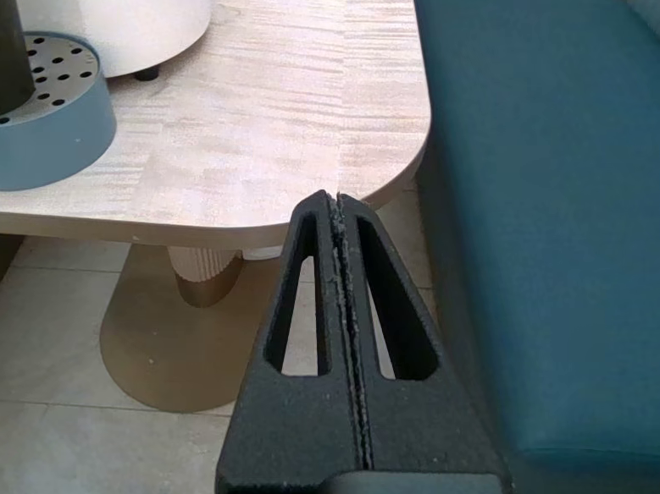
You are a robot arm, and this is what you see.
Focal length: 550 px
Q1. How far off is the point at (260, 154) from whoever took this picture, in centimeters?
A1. Looks like 34.8 centimeters.

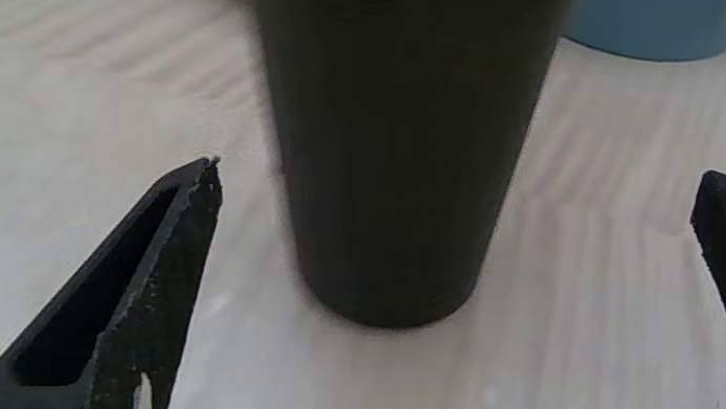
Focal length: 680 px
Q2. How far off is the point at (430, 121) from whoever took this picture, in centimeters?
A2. Looks like 14.8 centimeters.

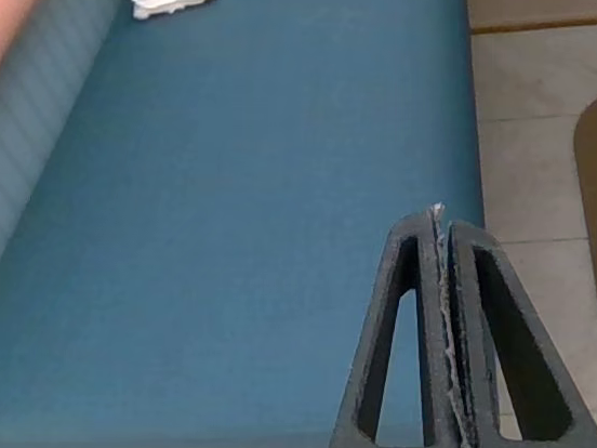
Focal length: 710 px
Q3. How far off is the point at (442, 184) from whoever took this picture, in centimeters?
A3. Looks like 72.8 centimeters.

